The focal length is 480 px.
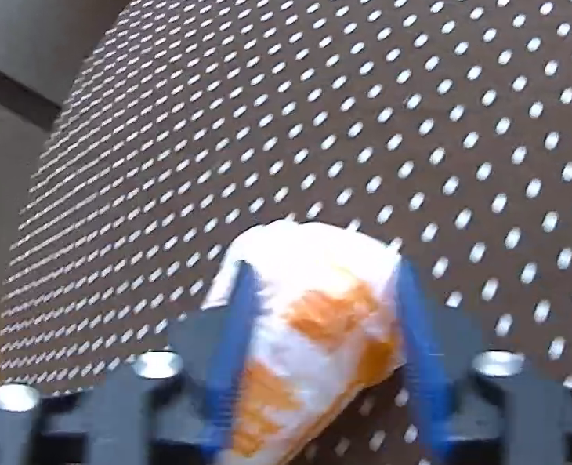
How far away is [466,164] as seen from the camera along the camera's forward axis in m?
0.141

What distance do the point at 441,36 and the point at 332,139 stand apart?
0.056 m

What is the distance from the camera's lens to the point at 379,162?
0.161 metres

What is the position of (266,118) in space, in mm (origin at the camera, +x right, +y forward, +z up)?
(-8, 197, 47)

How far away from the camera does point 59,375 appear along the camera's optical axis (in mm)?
238

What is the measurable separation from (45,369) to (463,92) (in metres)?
0.258

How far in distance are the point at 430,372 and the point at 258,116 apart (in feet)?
0.481

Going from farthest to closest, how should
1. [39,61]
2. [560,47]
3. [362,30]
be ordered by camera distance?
[39,61] > [362,30] > [560,47]

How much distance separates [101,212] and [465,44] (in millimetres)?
201

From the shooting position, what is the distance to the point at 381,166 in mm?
160

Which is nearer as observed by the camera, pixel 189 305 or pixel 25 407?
pixel 25 407

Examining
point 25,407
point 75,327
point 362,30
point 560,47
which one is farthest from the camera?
point 75,327

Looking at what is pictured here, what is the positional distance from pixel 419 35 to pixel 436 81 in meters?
0.023

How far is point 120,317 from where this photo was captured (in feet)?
0.715

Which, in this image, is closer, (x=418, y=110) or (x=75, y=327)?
(x=418, y=110)

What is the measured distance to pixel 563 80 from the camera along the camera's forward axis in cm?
12.7

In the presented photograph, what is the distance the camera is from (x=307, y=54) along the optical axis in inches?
7.65

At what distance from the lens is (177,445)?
0.227 feet

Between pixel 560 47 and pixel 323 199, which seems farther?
pixel 323 199

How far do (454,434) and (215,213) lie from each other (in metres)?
0.148

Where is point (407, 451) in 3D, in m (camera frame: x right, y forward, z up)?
(0.034, 0.128, -0.065)

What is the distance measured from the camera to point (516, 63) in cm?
13.8

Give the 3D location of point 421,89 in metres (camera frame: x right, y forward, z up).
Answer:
(0.047, 0.158, 0.049)
